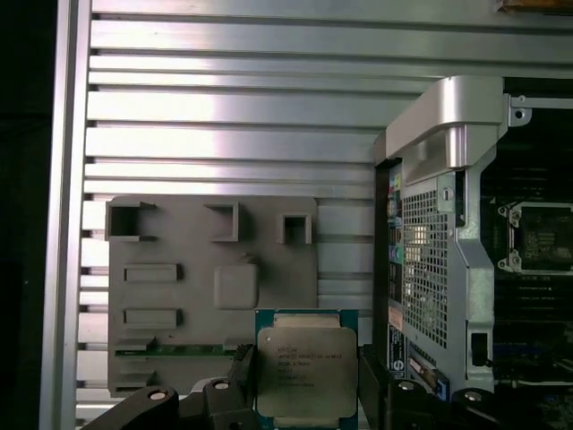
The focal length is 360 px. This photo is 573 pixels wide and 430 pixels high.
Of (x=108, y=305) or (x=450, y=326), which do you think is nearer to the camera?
(x=450, y=326)

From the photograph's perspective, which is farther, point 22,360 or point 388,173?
point 22,360

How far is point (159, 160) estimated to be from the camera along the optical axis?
15.11 inches

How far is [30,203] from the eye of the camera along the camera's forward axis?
1.20m

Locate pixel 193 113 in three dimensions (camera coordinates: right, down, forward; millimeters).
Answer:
(-99, -116, 384)

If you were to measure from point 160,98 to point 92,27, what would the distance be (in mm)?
112

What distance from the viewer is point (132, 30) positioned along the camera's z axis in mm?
387

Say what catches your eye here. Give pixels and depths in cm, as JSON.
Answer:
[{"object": "cpu", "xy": [305, 373], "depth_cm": 15.0}]

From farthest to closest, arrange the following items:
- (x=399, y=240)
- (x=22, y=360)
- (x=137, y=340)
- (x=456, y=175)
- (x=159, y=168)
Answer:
(x=22, y=360), (x=159, y=168), (x=137, y=340), (x=399, y=240), (x=456, y=175)

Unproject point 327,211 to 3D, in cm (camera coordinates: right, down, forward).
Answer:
(4.5, -0.9, 38.4)

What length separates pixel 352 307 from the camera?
0.38 m

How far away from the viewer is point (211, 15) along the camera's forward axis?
0.39 m

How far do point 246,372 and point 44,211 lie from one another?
1343 millimetres

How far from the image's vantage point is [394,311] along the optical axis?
344 millimetres

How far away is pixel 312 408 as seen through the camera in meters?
0.15

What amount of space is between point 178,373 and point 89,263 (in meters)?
0.15

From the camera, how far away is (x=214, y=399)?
0.10 metres

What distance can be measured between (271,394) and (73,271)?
1.036 ft
